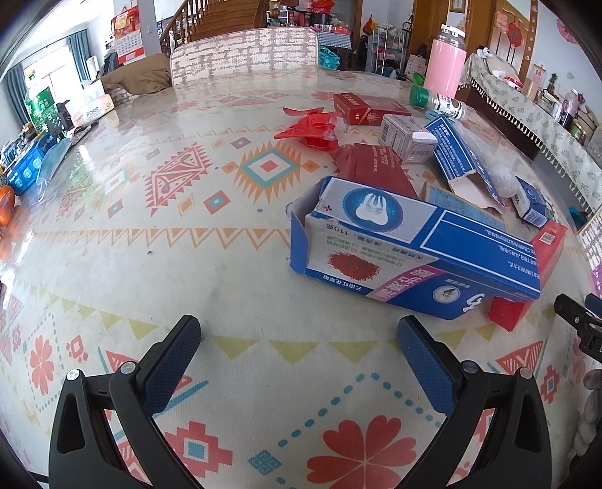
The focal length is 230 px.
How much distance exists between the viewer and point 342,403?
0.301ft

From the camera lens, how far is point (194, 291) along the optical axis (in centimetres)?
12.5

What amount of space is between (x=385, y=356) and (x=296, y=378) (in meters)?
0.046

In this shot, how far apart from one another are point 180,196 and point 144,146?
0.154 metres

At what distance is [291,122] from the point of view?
24.3 cm

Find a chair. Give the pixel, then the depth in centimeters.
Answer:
(245, 56), 42.6 centimeters

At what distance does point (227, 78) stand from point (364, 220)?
0.536 m

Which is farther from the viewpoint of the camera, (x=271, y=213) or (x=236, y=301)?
(x=271, y=213)

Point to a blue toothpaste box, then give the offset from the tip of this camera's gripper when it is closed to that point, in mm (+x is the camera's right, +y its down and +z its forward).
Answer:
(409, 245), offset (43, -37, -47)

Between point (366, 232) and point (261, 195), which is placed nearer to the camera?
point (366, 232)

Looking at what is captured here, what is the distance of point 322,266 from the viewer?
11.6cm

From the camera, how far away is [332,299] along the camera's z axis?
0.405ft

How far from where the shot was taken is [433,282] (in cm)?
9.2

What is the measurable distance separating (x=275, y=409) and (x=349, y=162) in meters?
0.147

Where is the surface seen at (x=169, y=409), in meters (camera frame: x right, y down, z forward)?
(-0.068, 0.083, 0.085)

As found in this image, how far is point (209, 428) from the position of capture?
8.2cm

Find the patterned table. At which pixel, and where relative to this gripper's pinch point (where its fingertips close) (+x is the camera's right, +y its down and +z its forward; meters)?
(158,240), offset (-0.103, -0.042, 0.015)

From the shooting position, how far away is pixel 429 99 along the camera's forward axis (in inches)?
11.01

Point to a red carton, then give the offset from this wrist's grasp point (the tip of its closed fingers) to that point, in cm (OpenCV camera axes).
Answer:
(365,107), offset (7.6, -20.1, 9.4)

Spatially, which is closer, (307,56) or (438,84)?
(438,84)

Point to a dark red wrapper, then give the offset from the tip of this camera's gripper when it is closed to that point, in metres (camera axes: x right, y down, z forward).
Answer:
[376,169], offset (0.049, -0.086, 0.005)

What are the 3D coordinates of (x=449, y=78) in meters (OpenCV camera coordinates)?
(0.277, -0.320, 0.270)
